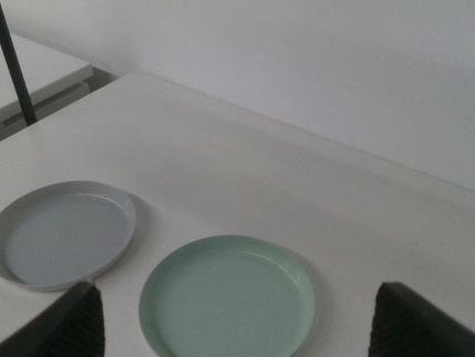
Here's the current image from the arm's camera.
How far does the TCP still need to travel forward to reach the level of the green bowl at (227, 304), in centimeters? ~36.2 cm
